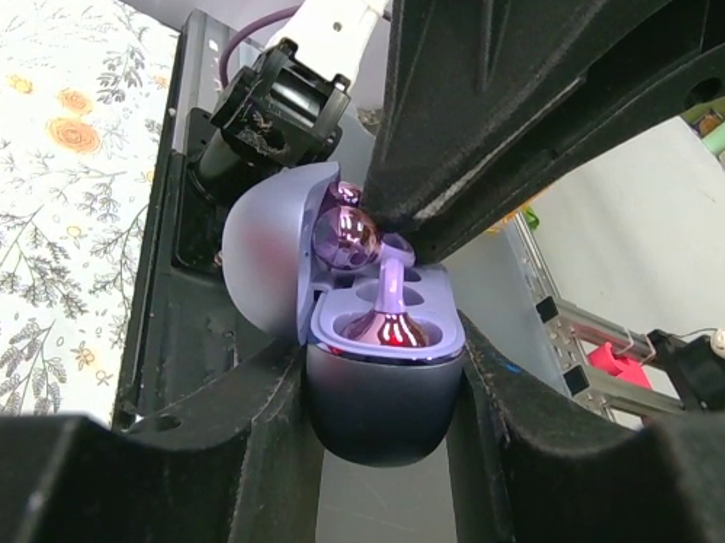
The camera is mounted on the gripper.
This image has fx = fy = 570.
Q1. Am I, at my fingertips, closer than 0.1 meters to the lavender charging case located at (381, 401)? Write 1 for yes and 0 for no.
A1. 1

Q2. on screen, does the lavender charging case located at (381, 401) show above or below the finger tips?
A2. below

